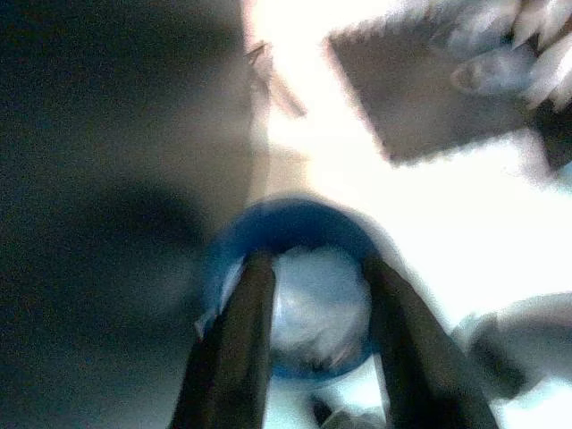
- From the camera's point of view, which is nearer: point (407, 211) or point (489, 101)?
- Point (407, 211) is closer to the camera.
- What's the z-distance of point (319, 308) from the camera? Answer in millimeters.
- Somewhere near 613 millimeters.
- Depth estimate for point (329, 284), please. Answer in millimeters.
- I'd say 629 millimeters.
